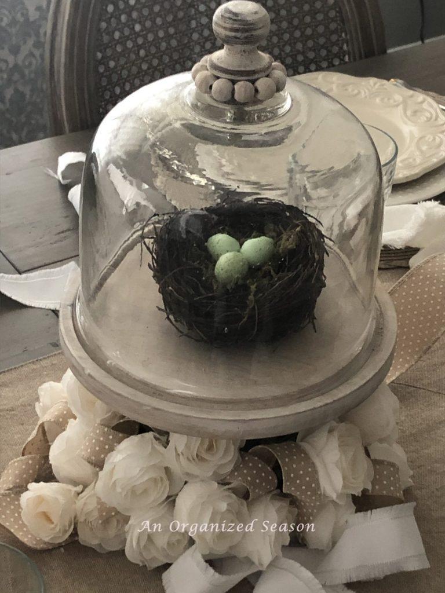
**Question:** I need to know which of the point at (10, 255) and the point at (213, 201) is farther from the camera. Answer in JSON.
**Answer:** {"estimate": "point at (10, 255)"}

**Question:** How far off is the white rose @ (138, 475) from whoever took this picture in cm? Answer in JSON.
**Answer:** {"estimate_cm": 88.4}

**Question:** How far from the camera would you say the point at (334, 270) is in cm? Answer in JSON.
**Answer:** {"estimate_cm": 99.3}

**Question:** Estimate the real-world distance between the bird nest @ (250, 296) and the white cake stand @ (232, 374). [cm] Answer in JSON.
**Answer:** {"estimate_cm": 6.3}

